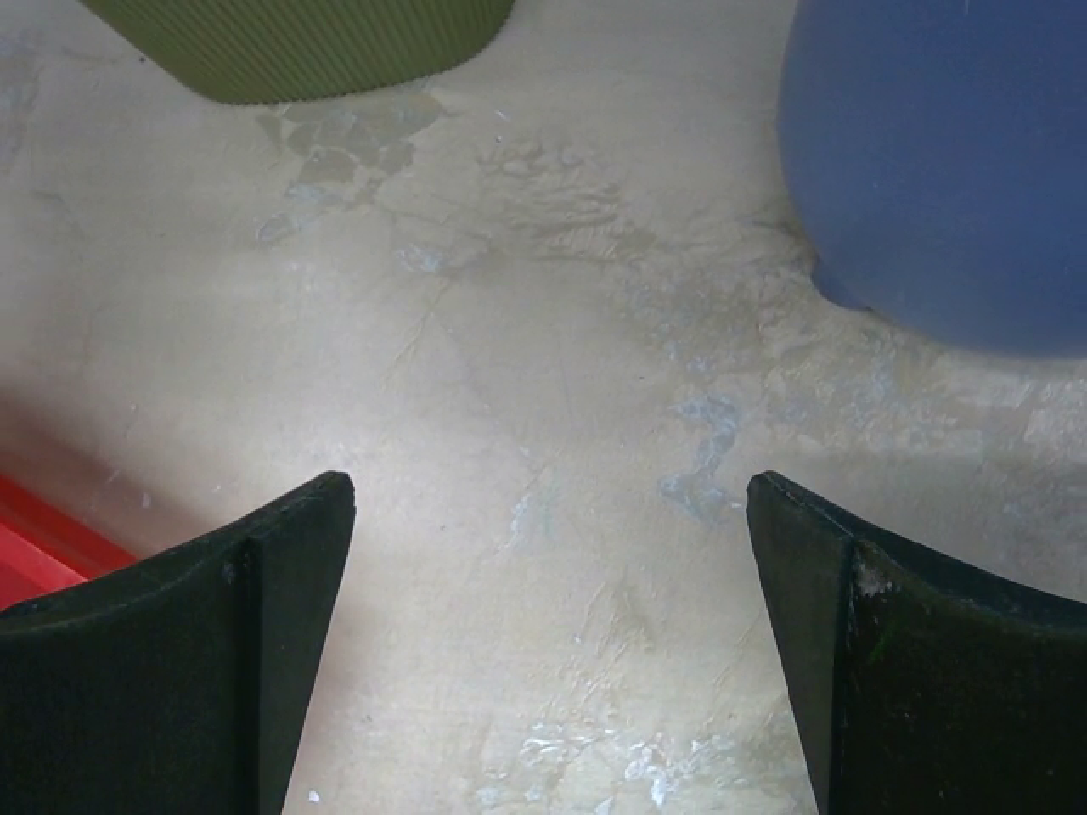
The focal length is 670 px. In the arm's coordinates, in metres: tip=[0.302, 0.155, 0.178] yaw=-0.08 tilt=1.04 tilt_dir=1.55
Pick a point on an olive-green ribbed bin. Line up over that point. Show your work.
Olive-green ribbed bin: pixel (243, 51)
Spot straight below the gripper: (591, 501)
Gap right in the picture ≈ -0.151 m
Gap up in the picture ≈ 0.202 m
Picture right, in the arm's axes = (cos(yaw), sin(yaw)) = (cos(-0.08), sin(-0.08)) = (0.997, -0.080)
Picture up, in the arm's axes = (-sin(yaw), cos(yaw)) = (0.080, 0.997)
Move = gap right · picture right + gap up · picture up = -0.151 · (0.997, -0.080) + 0.202 · (0.080, 0.997) = (-0.134, 0.213) m
New position = tip + move = (0.302, 0.155) + (-0.134, 0.213) = (0.168, 0.368) m
Length of the move = √((-0.134)² + 0.213²) = 0.252 m
Already lined up (within 0.02 m)? 0.252 ≥ 0.02, so no
